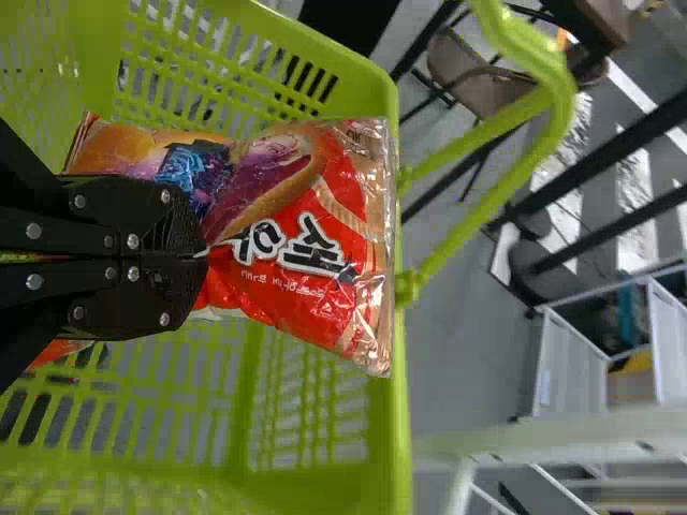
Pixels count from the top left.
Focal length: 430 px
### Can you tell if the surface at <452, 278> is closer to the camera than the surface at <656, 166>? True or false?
true

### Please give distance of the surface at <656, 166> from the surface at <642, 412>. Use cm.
The direct distance between the surface at <656, 166> and the surface at <642, 412> works out to 435 cm.

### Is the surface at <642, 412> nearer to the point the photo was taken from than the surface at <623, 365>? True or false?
true

